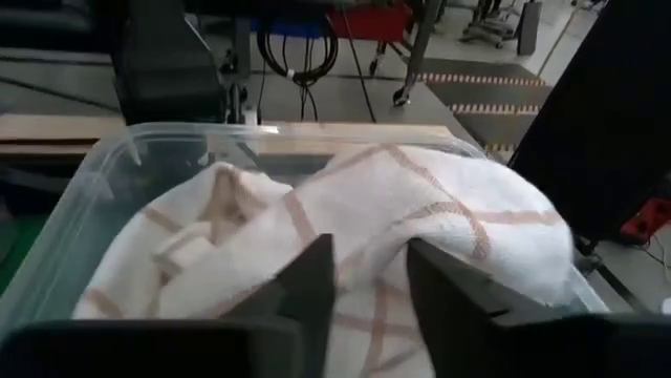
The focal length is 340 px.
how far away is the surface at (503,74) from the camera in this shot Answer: Around 3.49 metres.
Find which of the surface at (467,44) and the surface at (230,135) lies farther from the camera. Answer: I'd go with the surface at (467,44).
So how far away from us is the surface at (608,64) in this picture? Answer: Maybe 1.28 metres.
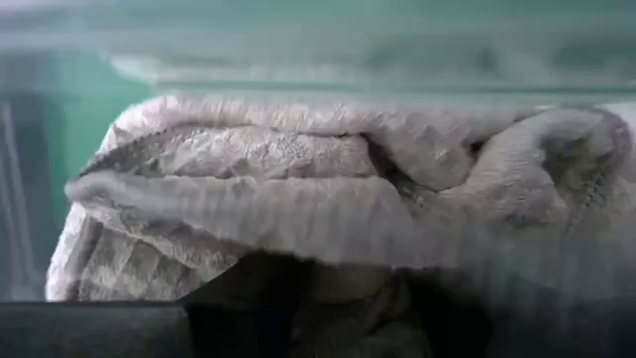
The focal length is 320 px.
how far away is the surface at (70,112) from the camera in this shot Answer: Around 0.18 metres.
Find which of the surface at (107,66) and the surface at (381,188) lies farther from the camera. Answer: I'd go with the surface at (107,66).
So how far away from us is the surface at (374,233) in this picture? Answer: Maybe 0.08 metres.
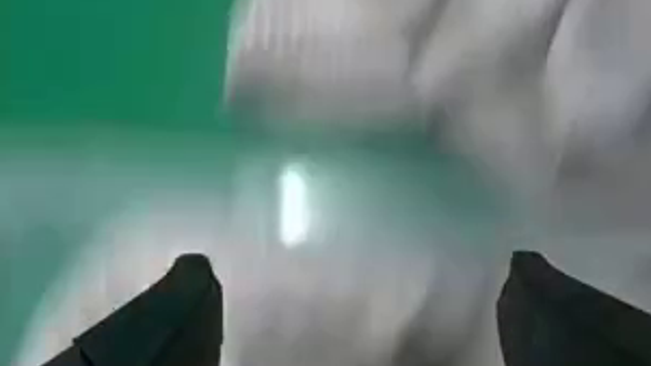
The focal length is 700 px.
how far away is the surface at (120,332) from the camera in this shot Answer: Around 0.08 metres.
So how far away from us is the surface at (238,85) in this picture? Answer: Maybe 0.33 metres.
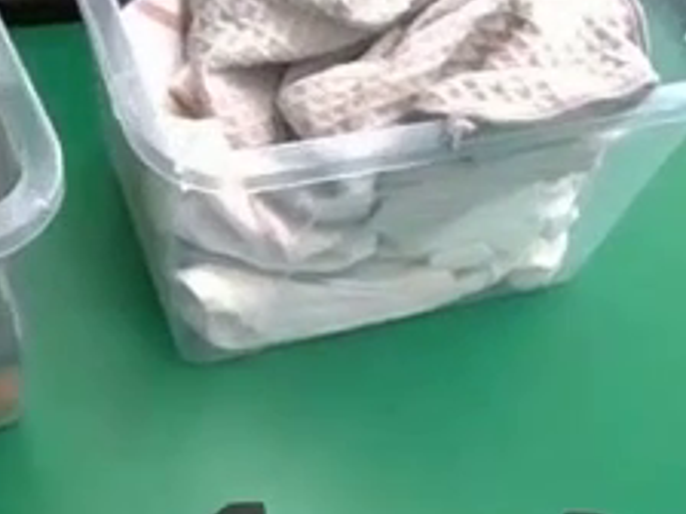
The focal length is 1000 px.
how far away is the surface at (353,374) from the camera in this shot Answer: Around 0.46 metres.
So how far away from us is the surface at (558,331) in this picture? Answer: Maybe 0.49 metres.
